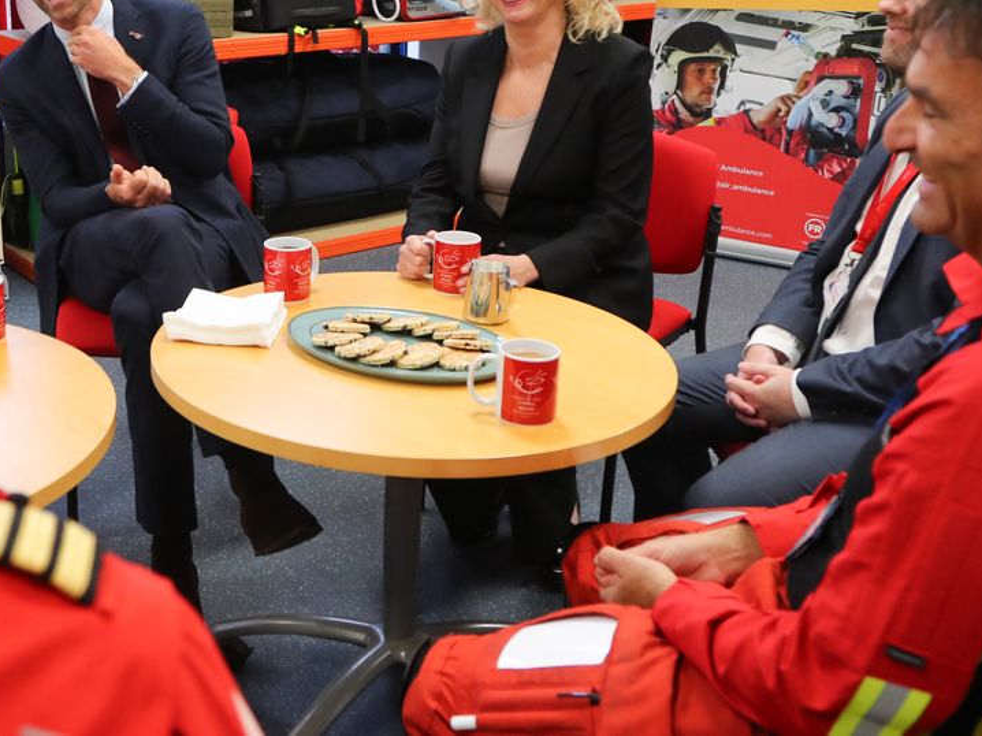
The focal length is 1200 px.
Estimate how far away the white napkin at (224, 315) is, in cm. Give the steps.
Endpoints: (162, 315), (285, 320)
Actual size ≈ 19.4 cm
Apparent size = sqrt((285 - 162)^2 + (320 - 315)^2) = 123 px
Distance = focal length * actual size / apparent size = 1200 * 19.4 / 123 = 189.3 cm
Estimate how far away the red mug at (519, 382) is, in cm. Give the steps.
Endpoints: (466, 380), (558, 380)
Actual size ≈ 12.4 cm
Apparent size = 558 - 466 = 92 px
Distance = focal length * actual size / apparent size = 1200 * 12.4 / 92 = 161.7 cm
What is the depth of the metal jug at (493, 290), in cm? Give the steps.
Endpoints: (489, 256), (489, 325)
Actual size ≈ 11.5 cm
Apparent size = 325 - 256 = 69 px
Distance = focal length * actual size / apparent size = 1200 * 11.5 / 69 = 200.0 cm
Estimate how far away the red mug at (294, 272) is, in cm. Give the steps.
Endpoints: (290, 235), (290, 301)
Actual size ≈ 11.5 cm
Apparent size = 301 - 235 = 66 px
Distance = focal length * actual size / apparent size = 1200 * 11.5 / 66 = 209.1 cm
